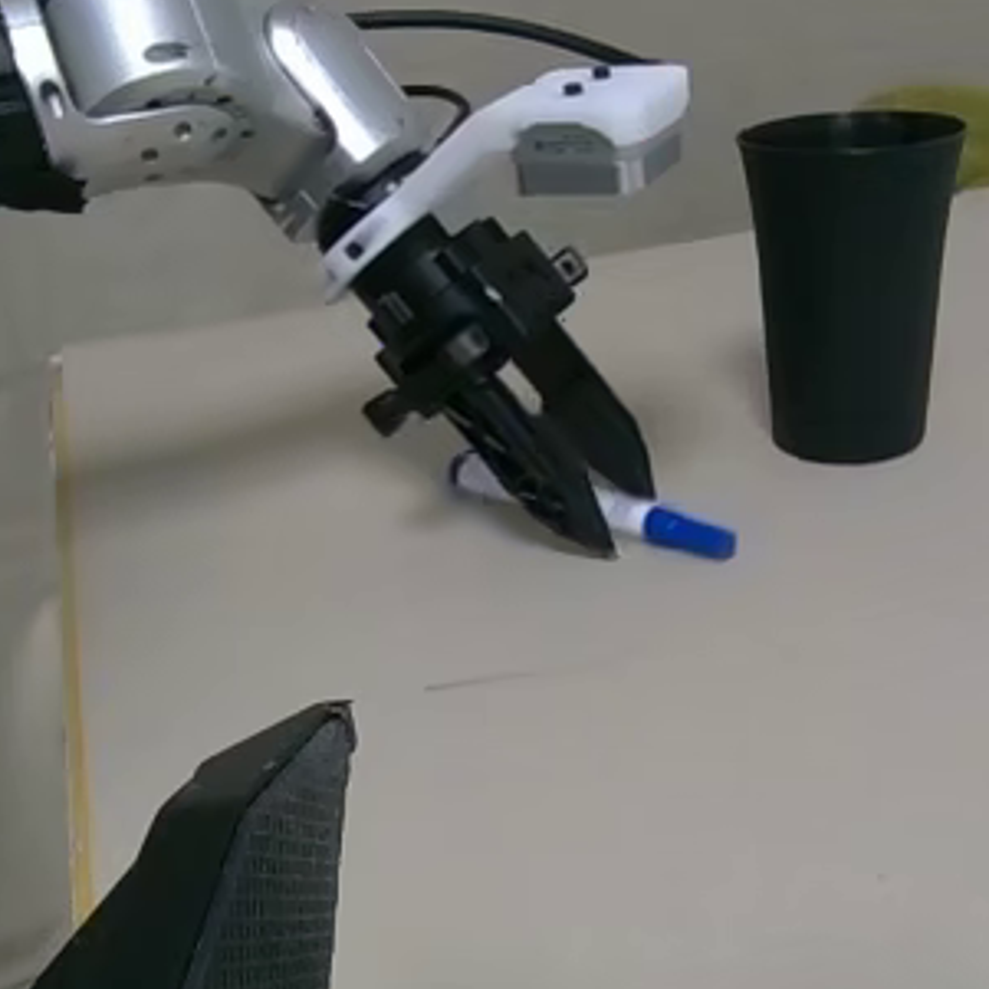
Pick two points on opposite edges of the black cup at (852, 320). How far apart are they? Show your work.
True size ~ 13.6 cm
Opposite edges: (852, 113), (852, 461)
Size in pixels = 461 - 113 = 348 px
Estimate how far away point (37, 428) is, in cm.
104.6
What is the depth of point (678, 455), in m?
0.545
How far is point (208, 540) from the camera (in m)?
0.501
